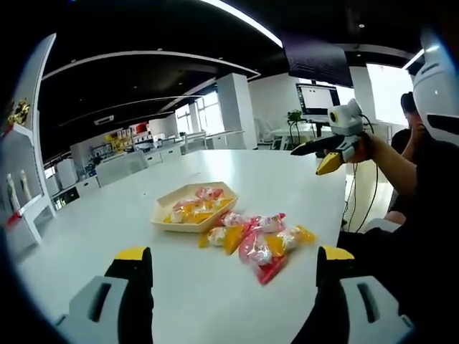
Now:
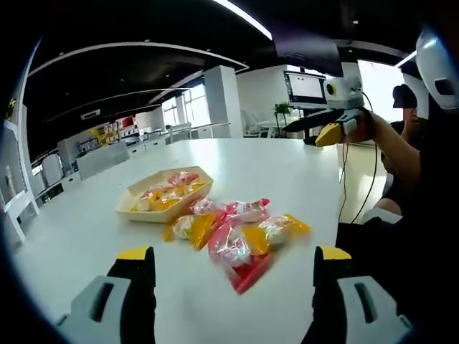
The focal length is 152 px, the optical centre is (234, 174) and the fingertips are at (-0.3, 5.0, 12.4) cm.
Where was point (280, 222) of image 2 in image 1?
[294, 232]
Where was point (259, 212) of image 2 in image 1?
[277, 224]
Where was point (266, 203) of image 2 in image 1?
[282, 217]
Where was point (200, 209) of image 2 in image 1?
[230, 222]
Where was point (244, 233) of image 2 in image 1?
[266, 240]
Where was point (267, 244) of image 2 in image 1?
[284, 248]
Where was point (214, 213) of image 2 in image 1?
[241, 225]
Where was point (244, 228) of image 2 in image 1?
[266, 237]
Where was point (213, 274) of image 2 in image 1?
[243, 271]
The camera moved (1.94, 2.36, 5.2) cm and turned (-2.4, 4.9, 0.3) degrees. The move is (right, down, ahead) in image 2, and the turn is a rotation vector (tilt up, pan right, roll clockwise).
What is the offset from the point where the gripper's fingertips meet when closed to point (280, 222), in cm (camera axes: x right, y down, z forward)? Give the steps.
Same point in image 1: (294, 232)
Lens distortion: too large to triangulate
Depth by eye: about 16.2 cm
Right of the camera: about 5.4 cm
Down from the camera: about 5.6 cm
Offset = (right, down, depth) - fingertips = (5.4, 5.6, 16.2) - (-0.3, 5.0, 12.4) = (5.7, 0.6, 3.8) cm
Is that point where the fingertips would close? no
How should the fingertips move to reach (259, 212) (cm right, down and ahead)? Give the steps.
Same point in image 1: (277, 224)
Lens distortion: small
Without the rotation = (277, 224) rotated by (2.4, -4.9, -0.3) degrees = (263, 216)
Shift in x = 263 - 259 = 4 px, too small to triangulate
Depth by eye: about 19.5 cm
Right of the camera: about 3.3 cm
Down from the camera: about 5.1 cm
Offset = (right, down, depth) - fingertips = (3.3, 5.1, 19.5) - (-0.3, 5.0, 12.4) = (3.6, 0.1, 7.1) cm
Is that point where the fingertips would close? no
